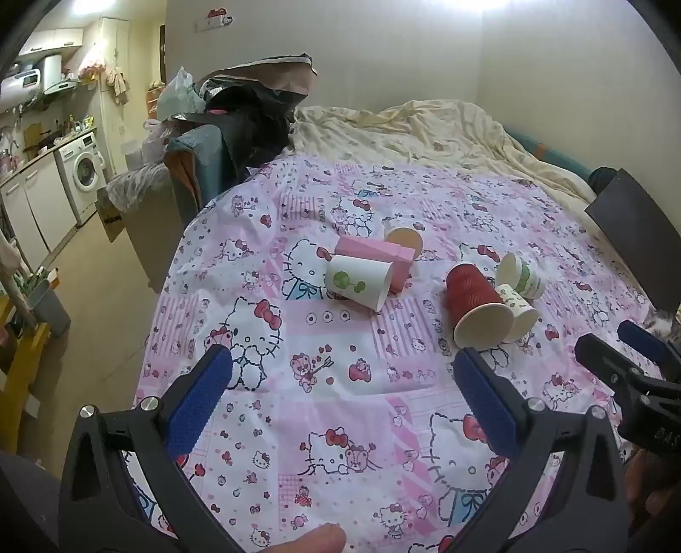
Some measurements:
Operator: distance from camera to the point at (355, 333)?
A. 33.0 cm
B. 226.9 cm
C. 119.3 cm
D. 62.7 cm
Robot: A
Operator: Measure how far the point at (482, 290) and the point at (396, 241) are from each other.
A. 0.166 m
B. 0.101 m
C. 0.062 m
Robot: A
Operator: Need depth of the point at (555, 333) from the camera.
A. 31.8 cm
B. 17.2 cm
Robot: A
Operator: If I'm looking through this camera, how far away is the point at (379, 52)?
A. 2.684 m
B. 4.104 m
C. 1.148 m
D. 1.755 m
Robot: C
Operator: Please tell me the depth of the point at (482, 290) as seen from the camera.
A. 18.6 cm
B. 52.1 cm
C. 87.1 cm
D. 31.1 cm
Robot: D
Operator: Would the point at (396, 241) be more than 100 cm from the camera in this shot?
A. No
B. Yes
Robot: A
